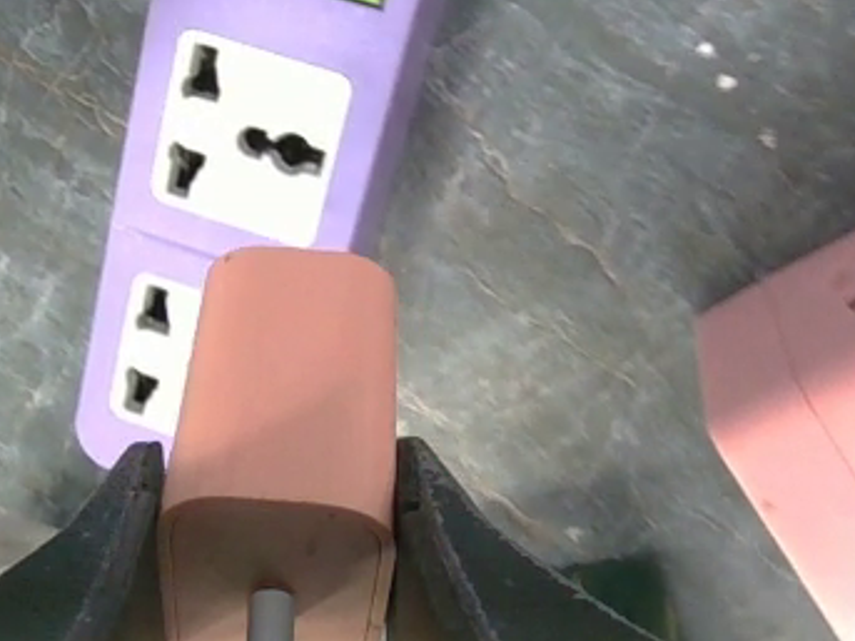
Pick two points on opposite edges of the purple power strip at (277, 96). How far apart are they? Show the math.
True size ≈ 5.2 cm
Edge pixels: (138, 70), (407, 121)
Size in pixels = √((407 − 138)² + (121 − 70)²) = 274 px
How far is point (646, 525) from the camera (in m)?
0.241
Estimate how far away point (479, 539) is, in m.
0.104
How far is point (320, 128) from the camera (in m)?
0.199
